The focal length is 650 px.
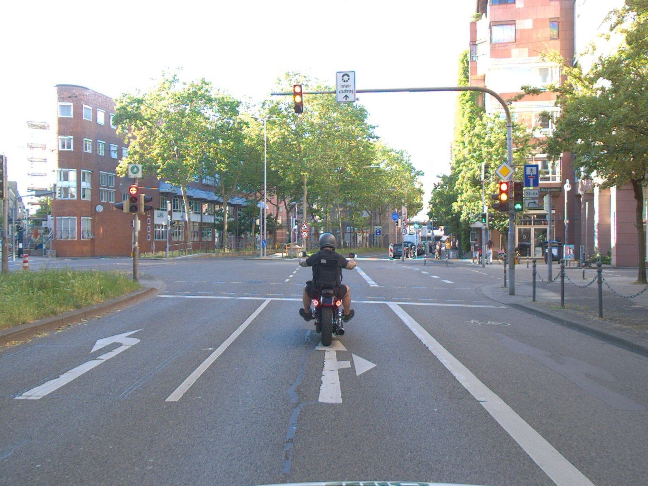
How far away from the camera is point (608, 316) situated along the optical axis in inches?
480

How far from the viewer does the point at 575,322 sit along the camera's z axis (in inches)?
470

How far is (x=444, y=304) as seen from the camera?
51.2 ft

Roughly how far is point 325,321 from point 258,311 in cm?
500

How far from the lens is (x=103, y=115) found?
7538 centimetres

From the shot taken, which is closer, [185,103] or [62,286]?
[62,286]

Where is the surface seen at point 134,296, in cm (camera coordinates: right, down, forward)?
(-450, 120, 1567)

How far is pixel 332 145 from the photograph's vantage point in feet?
187

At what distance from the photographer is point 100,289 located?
14720mm

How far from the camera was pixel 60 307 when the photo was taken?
40.1ft

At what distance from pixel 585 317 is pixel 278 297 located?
7.62 meters

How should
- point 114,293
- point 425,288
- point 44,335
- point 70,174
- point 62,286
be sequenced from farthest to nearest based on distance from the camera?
point 70,174, point 425,288, point 114,293, point 62,286, point 44,335

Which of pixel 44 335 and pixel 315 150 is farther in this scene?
pixel 315 150

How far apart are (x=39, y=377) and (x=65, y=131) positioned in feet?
227

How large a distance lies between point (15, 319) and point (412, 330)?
21.2 feet

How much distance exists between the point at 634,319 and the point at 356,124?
52.3 metres

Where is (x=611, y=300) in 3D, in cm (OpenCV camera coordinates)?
(672, 129, 1511)

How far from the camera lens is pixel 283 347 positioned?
923 centimetres

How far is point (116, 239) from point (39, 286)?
6773cm

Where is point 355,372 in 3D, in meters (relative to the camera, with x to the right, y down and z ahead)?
(0.37, 1.44, 7.62)

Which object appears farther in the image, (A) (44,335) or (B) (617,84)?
(B) (617,84)

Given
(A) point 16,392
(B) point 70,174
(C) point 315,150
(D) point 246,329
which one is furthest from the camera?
(B) point 70,174

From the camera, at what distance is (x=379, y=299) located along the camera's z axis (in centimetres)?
1656
